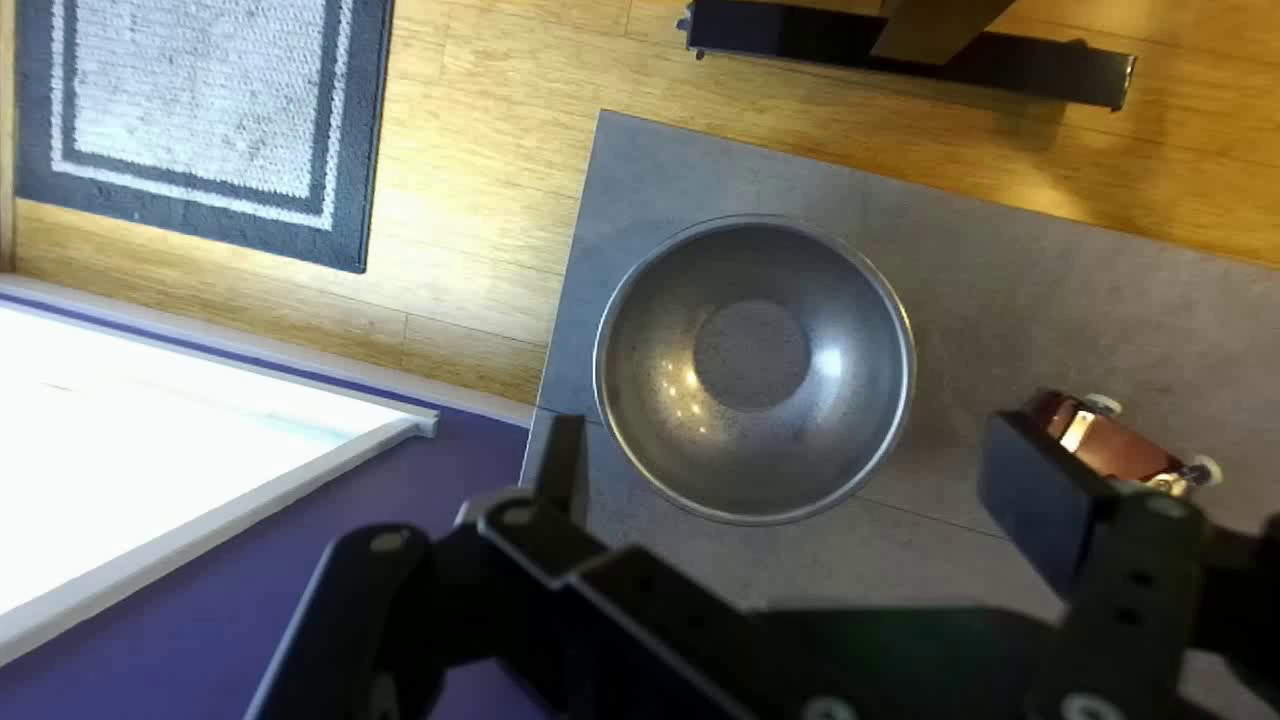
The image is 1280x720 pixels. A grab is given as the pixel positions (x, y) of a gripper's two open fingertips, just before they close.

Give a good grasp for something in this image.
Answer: [[811, 374], [922, 392]]

